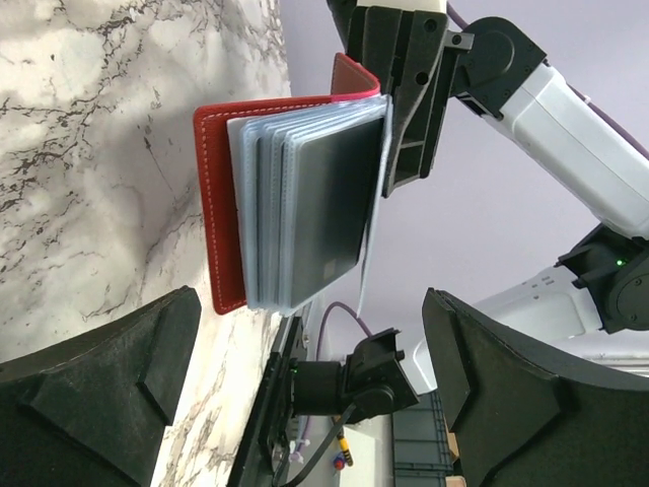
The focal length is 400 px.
Where's the red card holder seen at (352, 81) relative to the claw, left or right?
right
Determine if the end effector, advanced 6 cm along its pointing direction, would still be short of the red card holder.
yes
